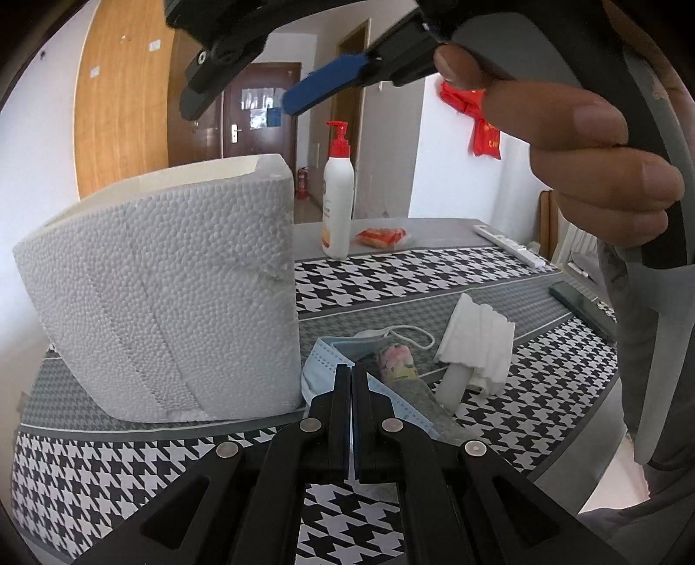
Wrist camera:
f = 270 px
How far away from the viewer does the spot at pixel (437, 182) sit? about 4.5 ft
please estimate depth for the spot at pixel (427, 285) about 1.1 ft
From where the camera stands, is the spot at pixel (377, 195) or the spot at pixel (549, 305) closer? the spot at pixel (549, 305)
